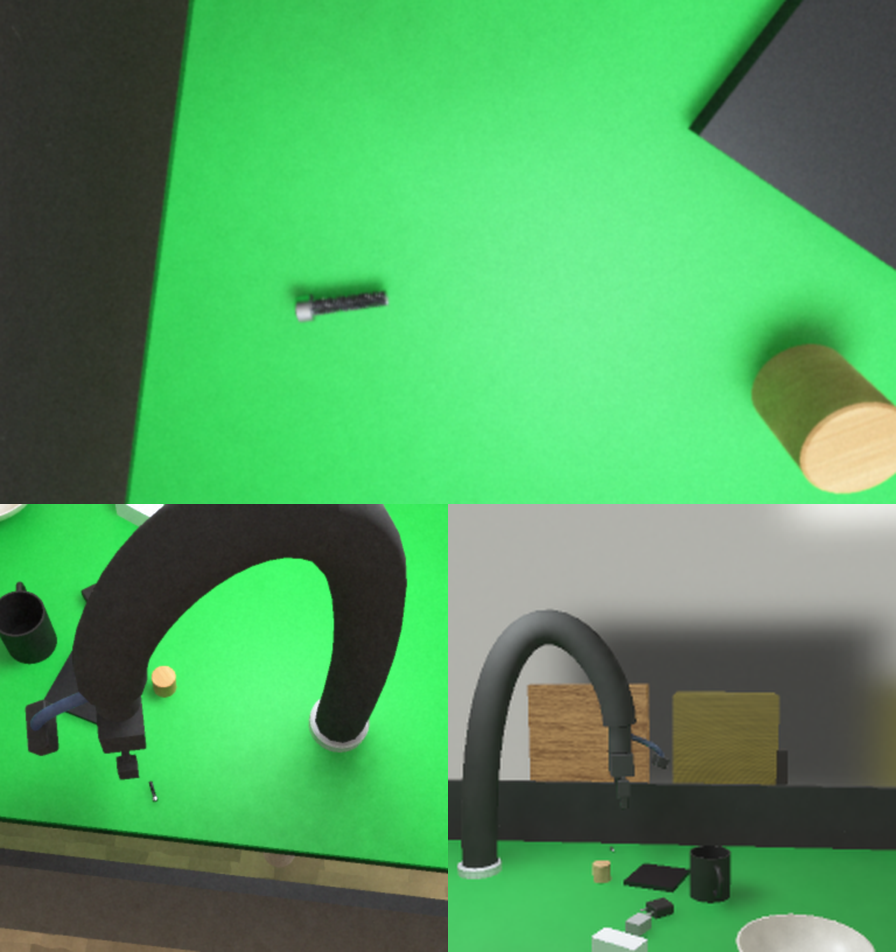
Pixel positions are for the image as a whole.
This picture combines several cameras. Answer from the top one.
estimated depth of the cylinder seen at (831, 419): 0.211 meters.
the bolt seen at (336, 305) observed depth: 0.222 meters.
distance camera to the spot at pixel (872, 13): 0.190 meters.
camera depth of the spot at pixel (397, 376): 0.243 meters.
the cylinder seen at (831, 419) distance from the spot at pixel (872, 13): 0.122 meters.
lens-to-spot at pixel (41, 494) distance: 0.360 meters.
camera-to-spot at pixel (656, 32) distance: 0.199 meters.
